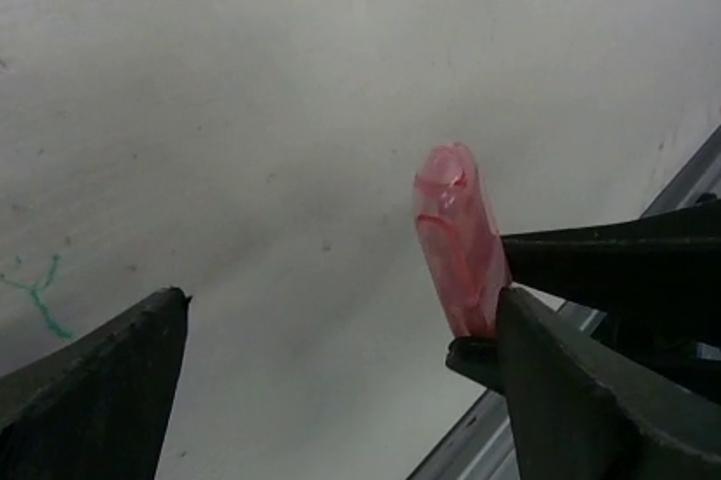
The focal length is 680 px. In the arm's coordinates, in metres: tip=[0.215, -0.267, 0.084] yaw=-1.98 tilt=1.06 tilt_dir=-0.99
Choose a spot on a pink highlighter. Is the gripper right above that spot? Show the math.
Pink highlighter: pixel (458, 236)
Where the gripper would land: (170, 259)
Gap right in the image ≈ 0.010 m
Gap up in the image ≈ 0.014 m
Image right, in the arm's axes = (cos(yaw), sin(yaw)) = (cos(-1.98), sin(-1.98)) = (-0.398, -0.917)
Image up, in the arm's axes = (-sin(yaw), cos(yaw)) = (0.917, -0.398)
Move = gap right * image right + gap up * image up = 0.010 * (-0.398, -0.917) + 0.014 * (0.917, -0.398) = (0.009, -0.015) m
New position = tip + move = (0.215, -0.267) + (0.009, -0.015) = (0.224, -0.282) m
Distance to move = sqrt(0.009^2 + (-0.015)^2) = 0.017 m
Lined up (within 0.02 m)? 0.017 < 0.02, so yes
